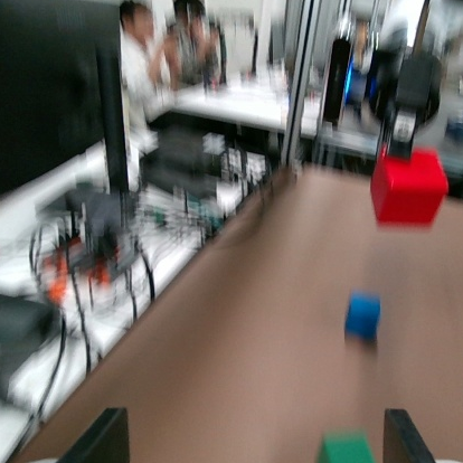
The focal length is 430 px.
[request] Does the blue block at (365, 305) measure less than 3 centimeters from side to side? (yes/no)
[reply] no
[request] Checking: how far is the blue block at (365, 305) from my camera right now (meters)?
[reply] 0.685 meters
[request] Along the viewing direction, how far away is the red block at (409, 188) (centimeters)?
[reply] 40.0 centimeters
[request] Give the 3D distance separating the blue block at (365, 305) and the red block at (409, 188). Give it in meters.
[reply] 0.319 meters
